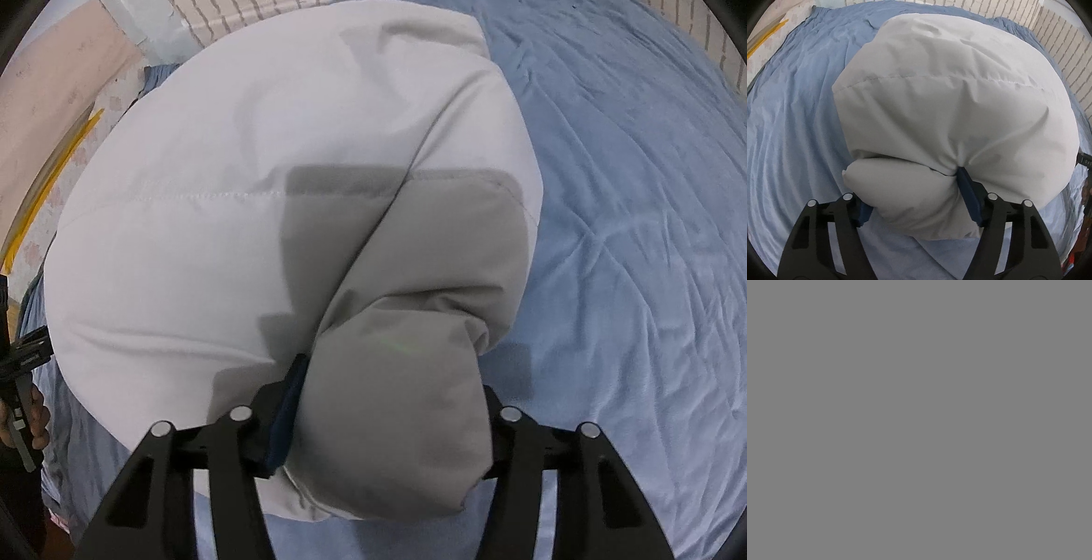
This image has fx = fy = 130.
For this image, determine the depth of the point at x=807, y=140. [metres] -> 0.168 m
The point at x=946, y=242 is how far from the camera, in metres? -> 0.139 m
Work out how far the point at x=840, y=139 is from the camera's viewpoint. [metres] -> 0.177 m
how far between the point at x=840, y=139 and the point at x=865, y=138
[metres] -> 0.125 m
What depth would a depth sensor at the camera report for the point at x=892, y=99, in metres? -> 0.078 m
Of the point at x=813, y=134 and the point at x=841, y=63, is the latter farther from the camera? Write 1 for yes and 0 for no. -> 1
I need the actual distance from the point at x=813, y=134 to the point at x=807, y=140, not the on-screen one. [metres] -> 0.017 m
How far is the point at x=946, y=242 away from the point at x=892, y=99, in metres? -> 0.183 m
